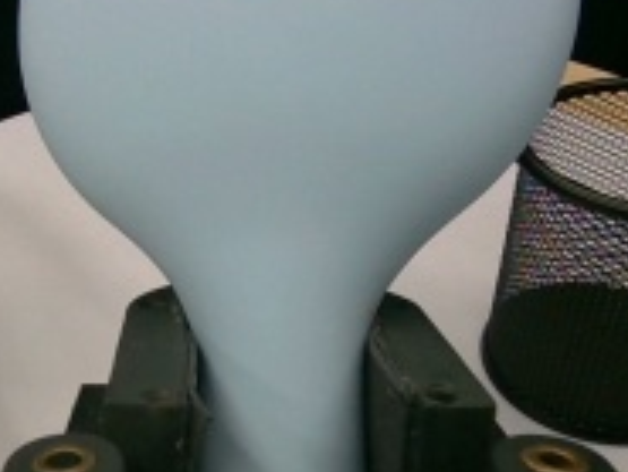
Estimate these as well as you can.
Q: In this image, is the hairbrush @ (x=303, y=100) over 3.6 centimetres away from the camera? Return a boolean.
A: True
Q: Tell me the distance between the camera and the spot at pixel (x=392, y=419). No need to be exact. Spell it out.
A: Eight centimetres.
Q: what depth is the spot at pixel (x=310, y=337) at
No need to be exact. Spell it out.
A: Eight centimetres.
Q: Of the spot at pixel (x=263, y=205) and the spot at pixel (x=72, y=263), which sits deeper in the scene?
A: The spot at pixel (x=72, y=263).
Q: What is the depth value of the spot at pixel (x=497, y=307)? No need to be exact. Spell it out.
A: Twenty-eight centimetres.
Q: The spot at pixel (x=49, y=402) is how far from the camera? No need to be exact. Spell it out.
A: Twenty-nine centimetres.
Q: How far back from the lens is the spot at pixel (x=344, y=11)? No need to be exact. Spell it out.
A: Seven centimetres.
Q: How far apart, point to point, are the spot at pixel (x=49, y=402) and the hairbrush @ (x=303, y=100)? No need to be exact. Spell it out.
A: Twenty-five centimetres.
